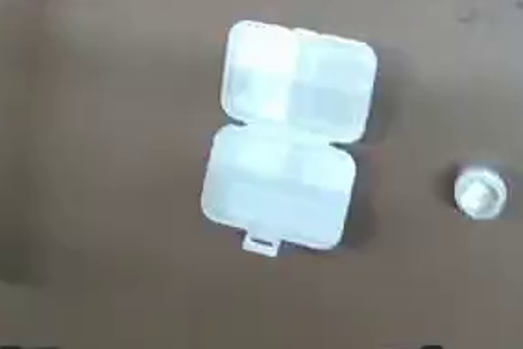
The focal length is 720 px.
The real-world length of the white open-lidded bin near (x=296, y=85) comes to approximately 0.164 m.
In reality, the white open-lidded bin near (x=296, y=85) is 0.097 m wide.
